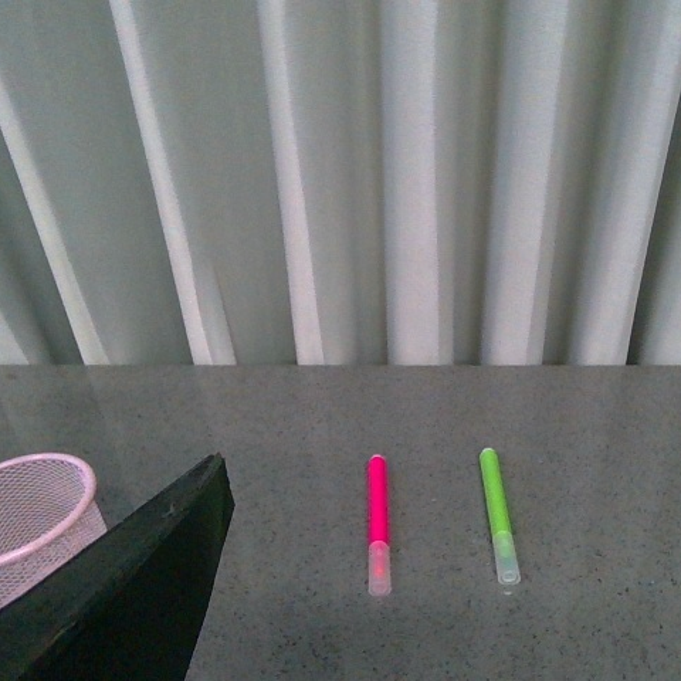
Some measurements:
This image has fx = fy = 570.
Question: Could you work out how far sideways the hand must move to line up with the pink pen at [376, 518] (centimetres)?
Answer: 3.3 centimeters left

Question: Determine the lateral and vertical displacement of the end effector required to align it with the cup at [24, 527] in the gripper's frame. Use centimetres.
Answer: 25.9 centimeters left, then 21.5 centimeters down

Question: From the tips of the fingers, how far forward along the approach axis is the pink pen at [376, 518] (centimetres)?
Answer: 23.4 centimeters

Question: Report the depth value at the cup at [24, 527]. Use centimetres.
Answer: 36.5 centimeters

